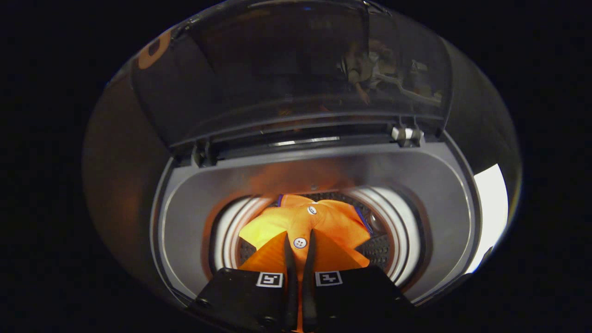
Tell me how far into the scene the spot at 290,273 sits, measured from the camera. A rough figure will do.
around 8 cm
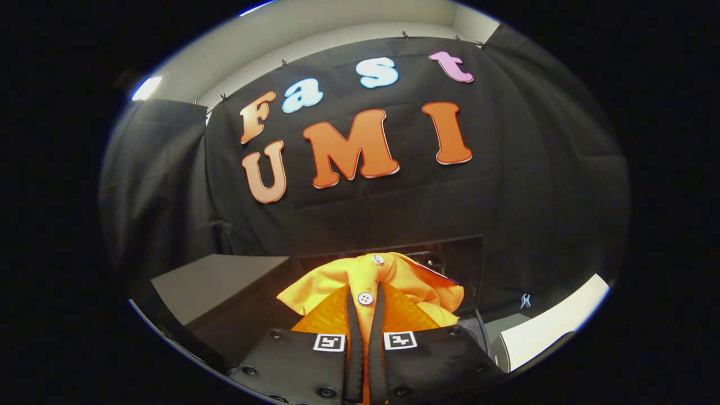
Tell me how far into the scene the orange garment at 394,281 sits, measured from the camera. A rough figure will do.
around 14 cm
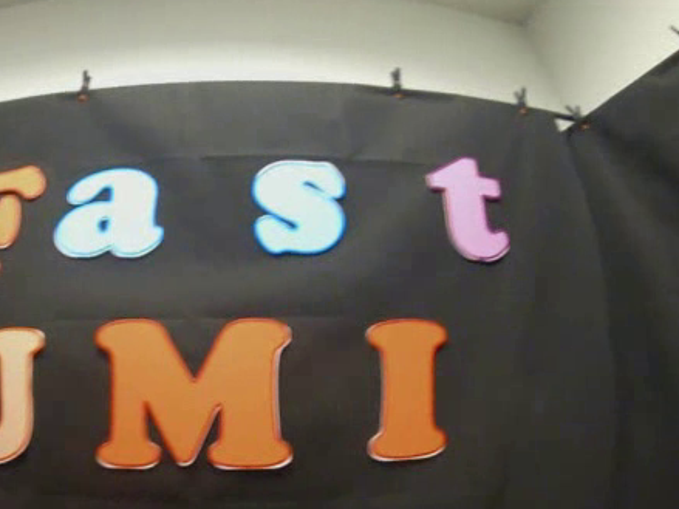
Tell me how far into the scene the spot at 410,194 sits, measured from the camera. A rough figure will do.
around 133 cm
